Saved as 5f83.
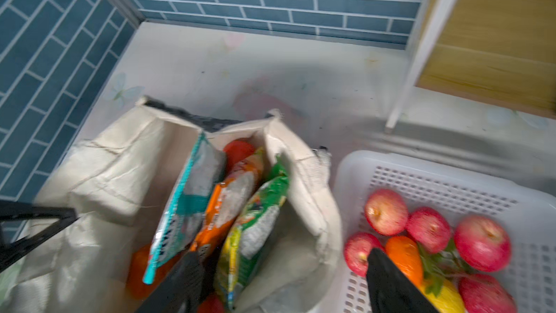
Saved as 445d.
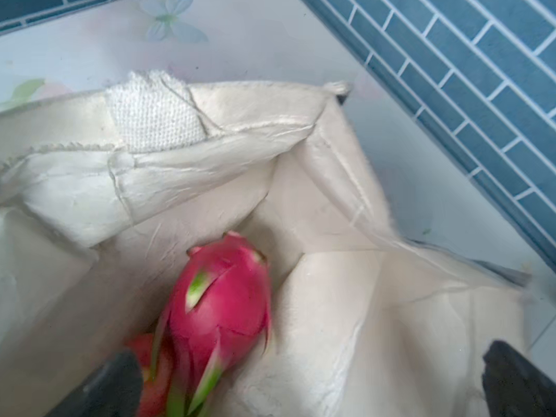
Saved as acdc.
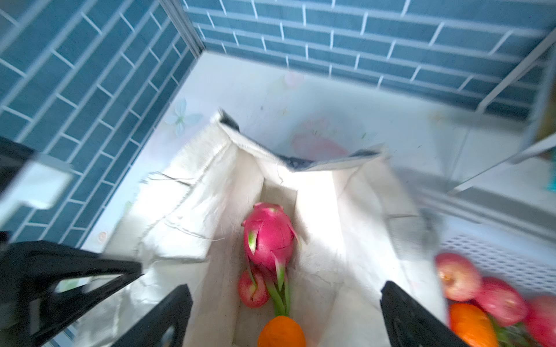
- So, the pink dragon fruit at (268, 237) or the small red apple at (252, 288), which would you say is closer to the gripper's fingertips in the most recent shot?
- the pink dragon fruit
